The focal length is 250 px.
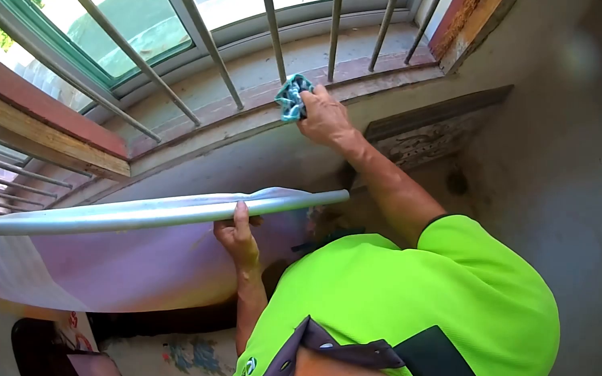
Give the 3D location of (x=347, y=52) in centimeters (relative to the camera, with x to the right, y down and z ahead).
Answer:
(12.4, -35.3, 57.1)

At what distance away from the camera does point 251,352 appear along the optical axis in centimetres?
24.3

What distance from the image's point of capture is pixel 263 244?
105.4 cm

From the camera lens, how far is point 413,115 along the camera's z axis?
0.772 metres

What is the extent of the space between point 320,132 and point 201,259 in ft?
1.484

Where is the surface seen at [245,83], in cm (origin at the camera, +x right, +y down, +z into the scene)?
(-13.8, -25.6, 55.9)

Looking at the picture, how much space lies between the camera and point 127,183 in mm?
522

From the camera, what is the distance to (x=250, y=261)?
1.356ft

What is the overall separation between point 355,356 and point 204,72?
2.162 feet

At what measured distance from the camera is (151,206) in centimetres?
35.1

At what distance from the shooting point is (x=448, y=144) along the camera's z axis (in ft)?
3.985

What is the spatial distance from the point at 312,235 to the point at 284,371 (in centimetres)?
46.2

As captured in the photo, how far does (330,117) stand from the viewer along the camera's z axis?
0.418 metres

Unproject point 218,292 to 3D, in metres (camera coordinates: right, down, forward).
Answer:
(-0.338, 0.438, 0.927)

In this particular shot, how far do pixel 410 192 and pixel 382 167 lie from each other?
0.204 ft

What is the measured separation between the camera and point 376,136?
84.9 centimetres

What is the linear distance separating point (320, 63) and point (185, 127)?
35.6 cm
